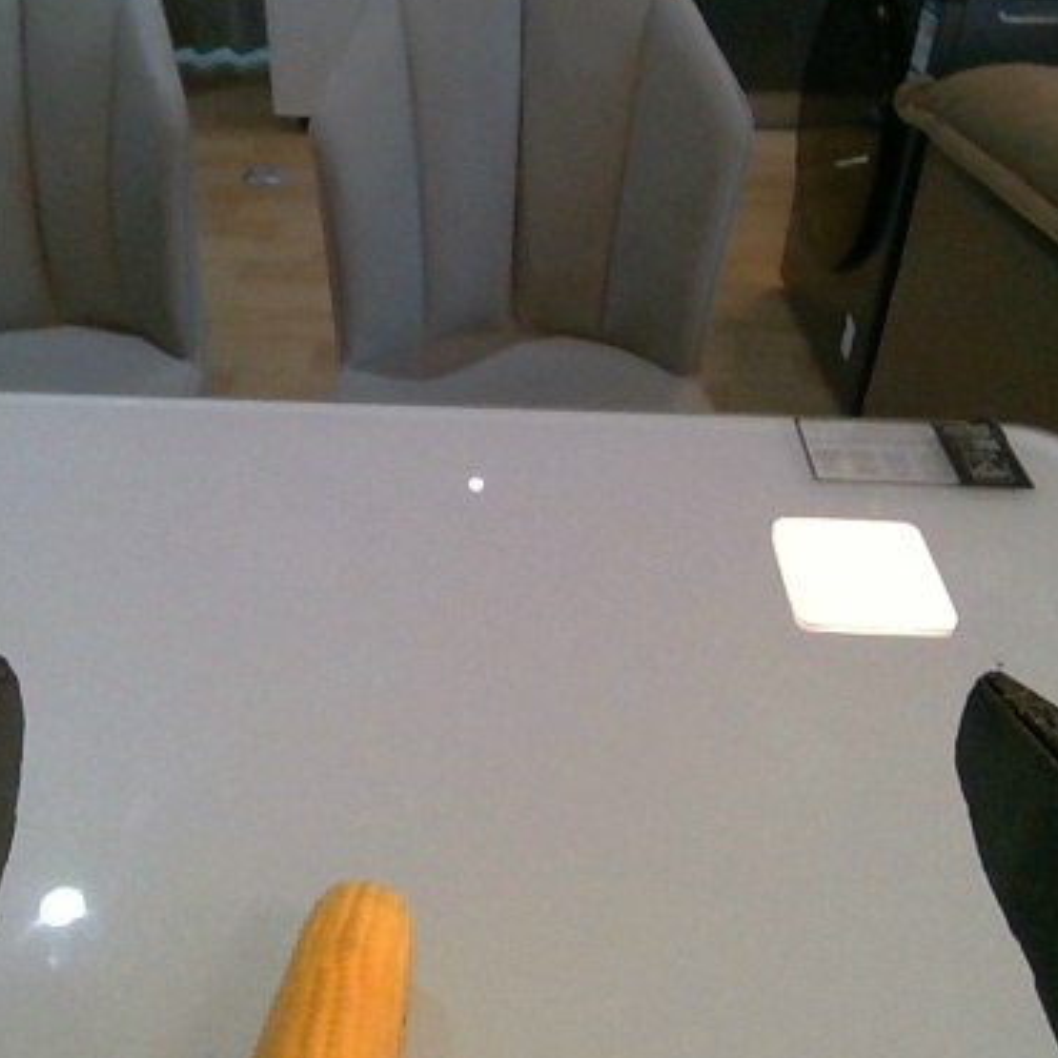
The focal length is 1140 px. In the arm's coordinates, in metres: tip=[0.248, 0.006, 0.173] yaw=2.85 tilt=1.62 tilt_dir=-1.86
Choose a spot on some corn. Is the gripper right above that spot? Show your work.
Corn: at (327, 1005)
Spot straight below the gripper: below the image
Error right in the image ≈ -0.039 m
Error up in the image ≈ 0.172 m
Image right, in the arm's axes = (cos(yaw), sin(yaw)) = (cos(2.85), sin(2.85)) = (-0.958, 0.287)
Image up, in the arm's axes = (-sin(yaw), cos(yaw)) = (-0.287, -0.958)
Move = error right · image right + error up · image up = -0.039 · (-0.958, 0.287) + 0.172 · (-0.287, -0.958) = (-0.012, -0.176) m
New position = tip + move = (0.248, 0.006) + (-0.012, -0.176) = (0.236, -0.170) m
Length of the move = √((-0.012)² + (-0.176)²) = 0.176 m
Lined up (within 0.02 m)? 0.176 ≥ 0.02, so no
